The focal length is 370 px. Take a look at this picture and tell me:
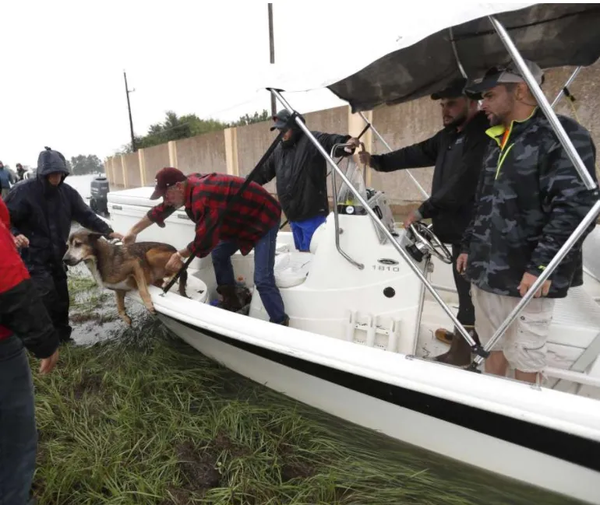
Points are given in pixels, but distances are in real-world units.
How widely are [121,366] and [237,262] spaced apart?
1339 mm

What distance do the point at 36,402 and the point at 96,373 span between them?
495 mm

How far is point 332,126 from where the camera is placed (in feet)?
29.4

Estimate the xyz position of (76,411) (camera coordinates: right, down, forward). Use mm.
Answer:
(-1578, 1124, 2615)

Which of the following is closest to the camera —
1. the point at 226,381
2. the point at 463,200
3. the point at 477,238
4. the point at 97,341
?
the point at 477,238

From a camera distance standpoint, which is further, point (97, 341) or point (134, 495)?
point (97, 341)

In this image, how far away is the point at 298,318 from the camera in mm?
2801

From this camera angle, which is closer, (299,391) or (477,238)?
(477,238)

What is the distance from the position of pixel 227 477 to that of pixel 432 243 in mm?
1910

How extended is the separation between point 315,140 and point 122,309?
2329 millimetres

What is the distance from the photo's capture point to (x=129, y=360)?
3.21 metres

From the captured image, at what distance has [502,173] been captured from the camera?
170 centimetres

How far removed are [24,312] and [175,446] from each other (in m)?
1.35

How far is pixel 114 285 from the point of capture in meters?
2.89

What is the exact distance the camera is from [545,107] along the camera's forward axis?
1350mm

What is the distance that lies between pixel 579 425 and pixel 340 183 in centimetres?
187

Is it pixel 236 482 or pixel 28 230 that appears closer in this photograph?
pixel 236 482

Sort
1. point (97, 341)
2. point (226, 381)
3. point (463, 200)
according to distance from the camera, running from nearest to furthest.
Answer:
point (463, 200)
point (226, 381)
point (97, 341)

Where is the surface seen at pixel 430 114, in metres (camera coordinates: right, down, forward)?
(2.49, -2.63, 7.06)

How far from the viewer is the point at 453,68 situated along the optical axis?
101 inches

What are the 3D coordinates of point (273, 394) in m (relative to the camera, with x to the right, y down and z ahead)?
(-0.19, 1.02, 2.65)

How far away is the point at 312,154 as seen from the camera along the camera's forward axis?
126 inches

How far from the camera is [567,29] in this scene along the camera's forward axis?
206 centimetres
